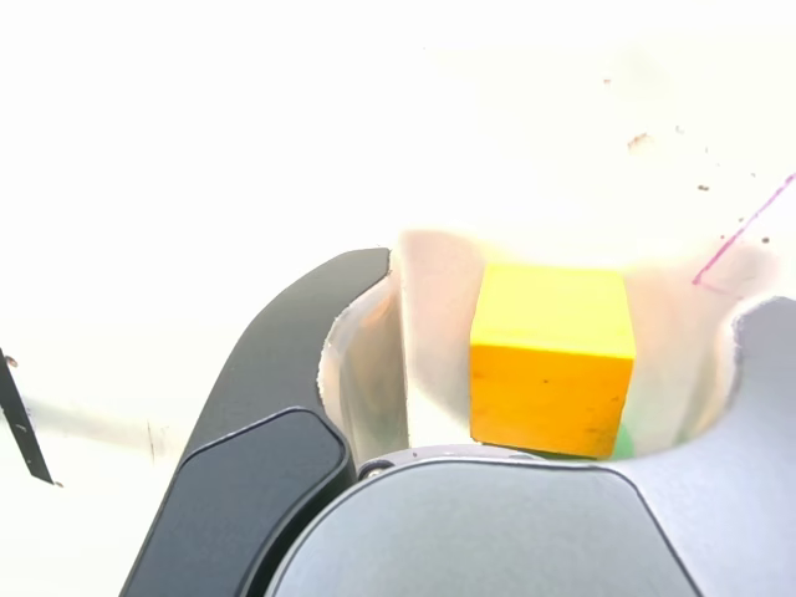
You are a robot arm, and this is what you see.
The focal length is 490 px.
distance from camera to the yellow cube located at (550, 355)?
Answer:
Roughly 123 millimeters
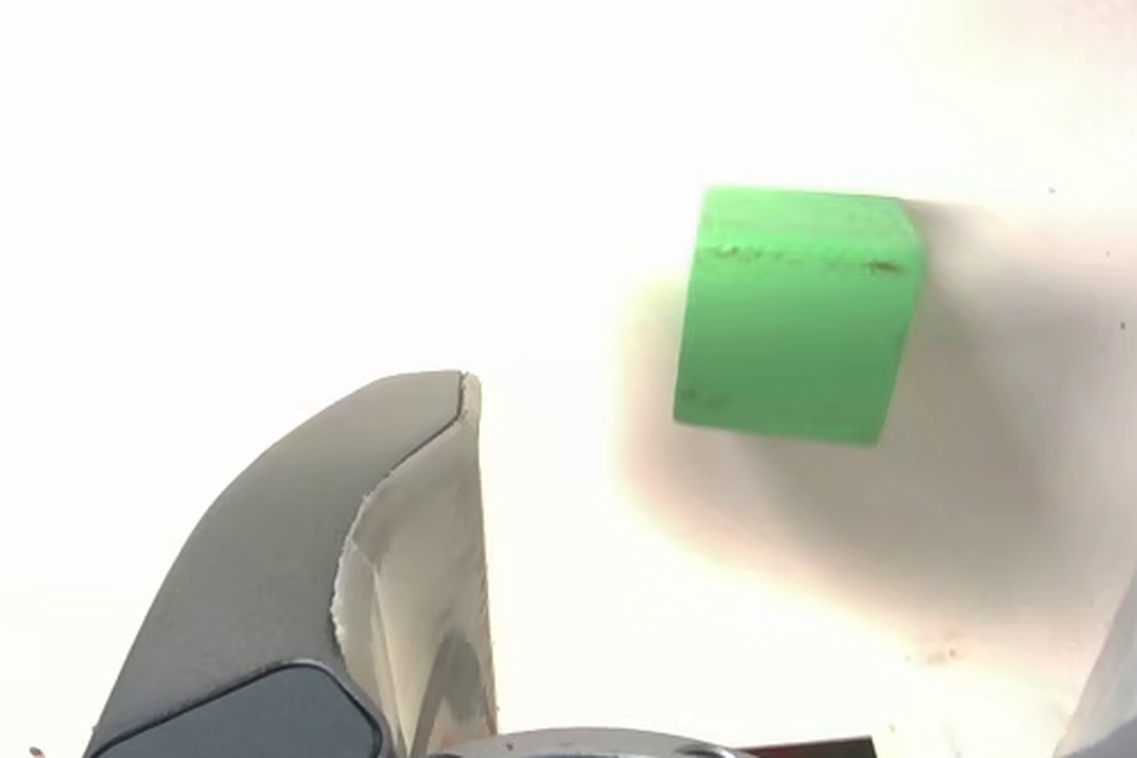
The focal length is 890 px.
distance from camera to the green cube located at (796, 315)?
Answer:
Roughly 162 millimeters
